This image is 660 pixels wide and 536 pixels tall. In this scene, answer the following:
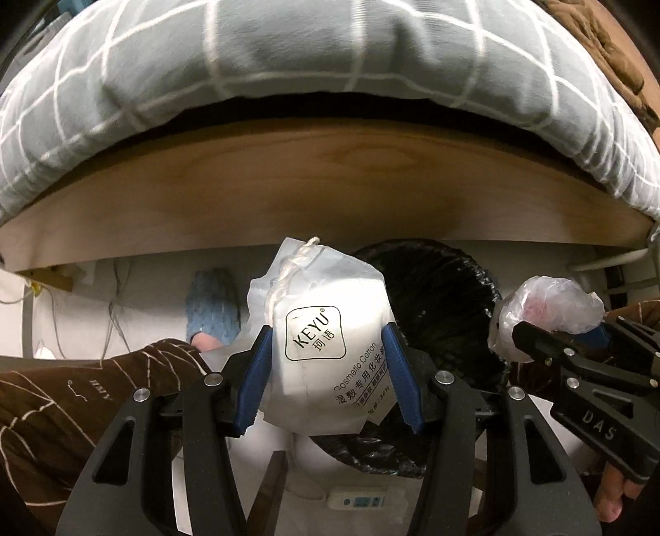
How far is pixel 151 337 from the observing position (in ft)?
1.565

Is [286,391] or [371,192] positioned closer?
[286,391]

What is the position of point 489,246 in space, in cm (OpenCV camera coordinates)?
(42.3, -6.3, 56.3)

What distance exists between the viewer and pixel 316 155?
142 mm

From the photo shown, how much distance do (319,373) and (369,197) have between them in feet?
0.481

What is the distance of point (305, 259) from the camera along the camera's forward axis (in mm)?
139

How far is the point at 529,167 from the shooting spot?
0.138 meters

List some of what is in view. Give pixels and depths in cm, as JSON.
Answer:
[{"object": "white cotton-pad pouch", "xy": [326, 330], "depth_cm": 10.1}, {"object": "grey grid-patterned duvet", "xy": [289, 62], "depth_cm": 6.2}]

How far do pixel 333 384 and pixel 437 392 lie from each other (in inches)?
1.50

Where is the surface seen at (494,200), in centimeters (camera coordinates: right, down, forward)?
(15.6, -6.6, 19.3)

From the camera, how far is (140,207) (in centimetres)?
16.8

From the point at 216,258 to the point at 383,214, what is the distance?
0.421 metres

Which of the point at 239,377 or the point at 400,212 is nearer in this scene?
the point at 239,377

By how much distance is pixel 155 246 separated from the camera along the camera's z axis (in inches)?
9.89

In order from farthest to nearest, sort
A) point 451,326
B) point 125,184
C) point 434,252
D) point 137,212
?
point 451,326 > point 434,252 > point 137,212 > point 125,184

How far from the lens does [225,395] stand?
0.069 meters

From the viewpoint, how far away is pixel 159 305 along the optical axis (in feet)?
1.612
